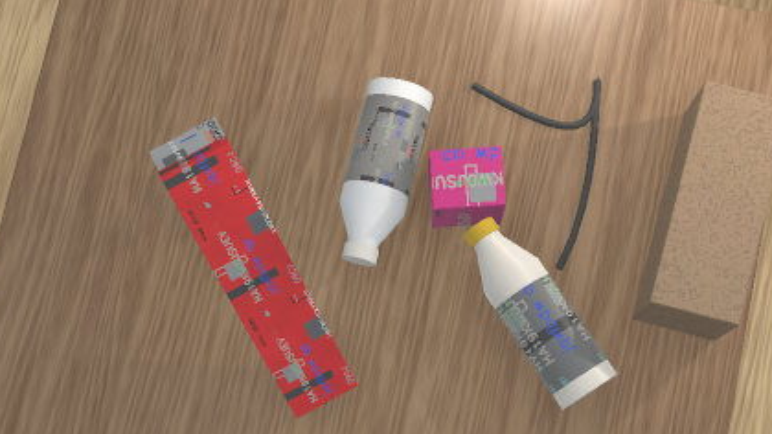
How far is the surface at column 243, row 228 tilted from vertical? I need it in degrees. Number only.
53

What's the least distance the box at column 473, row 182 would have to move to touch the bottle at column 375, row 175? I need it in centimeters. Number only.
1.0

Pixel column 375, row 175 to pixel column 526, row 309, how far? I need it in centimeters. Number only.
17.1

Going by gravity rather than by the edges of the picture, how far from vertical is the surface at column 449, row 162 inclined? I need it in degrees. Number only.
90

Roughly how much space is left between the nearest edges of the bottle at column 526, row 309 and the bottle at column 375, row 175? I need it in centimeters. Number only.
5.4

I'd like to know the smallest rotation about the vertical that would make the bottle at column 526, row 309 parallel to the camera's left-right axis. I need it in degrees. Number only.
57

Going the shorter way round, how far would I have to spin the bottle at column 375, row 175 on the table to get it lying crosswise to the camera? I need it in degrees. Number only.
76

